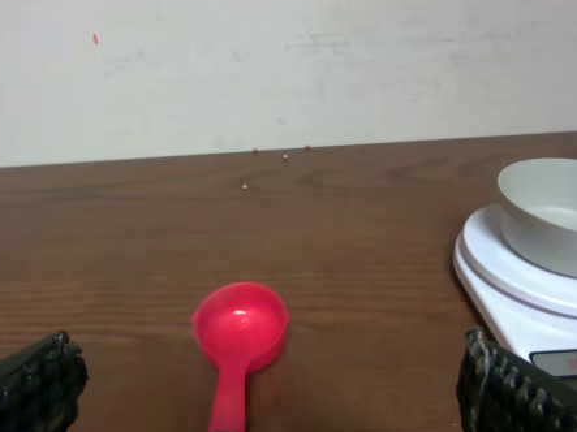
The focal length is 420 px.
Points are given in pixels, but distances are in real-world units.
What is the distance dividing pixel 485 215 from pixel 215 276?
0.798 ft

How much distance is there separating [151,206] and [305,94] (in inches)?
10.01

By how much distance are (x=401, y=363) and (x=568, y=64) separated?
1.716 feet

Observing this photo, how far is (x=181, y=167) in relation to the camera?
1.880 feet

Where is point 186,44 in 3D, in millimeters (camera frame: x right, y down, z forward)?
(-130, -218, 530)

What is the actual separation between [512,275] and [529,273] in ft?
0.037

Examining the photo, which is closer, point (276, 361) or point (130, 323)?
point (276, 361)

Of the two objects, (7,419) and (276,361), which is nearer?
(7,419)

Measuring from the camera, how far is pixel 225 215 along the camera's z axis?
1.518 feet

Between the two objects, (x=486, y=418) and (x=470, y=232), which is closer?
(x=486, y=418)

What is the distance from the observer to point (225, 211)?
47.1 centimetres

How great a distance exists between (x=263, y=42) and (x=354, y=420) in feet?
1.479

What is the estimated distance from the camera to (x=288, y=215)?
459mm

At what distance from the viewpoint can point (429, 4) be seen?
53.1cm

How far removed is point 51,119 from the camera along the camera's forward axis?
56.6 cm

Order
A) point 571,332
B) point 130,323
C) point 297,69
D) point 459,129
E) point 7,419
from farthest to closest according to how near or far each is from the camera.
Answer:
point 459,129, point 297,69, point 130,323, point 571,332, point 7,419

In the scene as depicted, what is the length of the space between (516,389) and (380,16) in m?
0.538

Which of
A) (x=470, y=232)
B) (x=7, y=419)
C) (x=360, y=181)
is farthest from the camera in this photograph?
(x=360, y=181)

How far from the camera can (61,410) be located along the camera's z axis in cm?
8.9

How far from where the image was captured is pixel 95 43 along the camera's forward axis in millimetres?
521

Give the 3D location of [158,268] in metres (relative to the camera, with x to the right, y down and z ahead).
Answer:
(-0.121, 0.049, 0.387)

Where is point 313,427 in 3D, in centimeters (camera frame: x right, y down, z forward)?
(1.4, 12.7, 25.4)

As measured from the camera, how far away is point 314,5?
520 mm
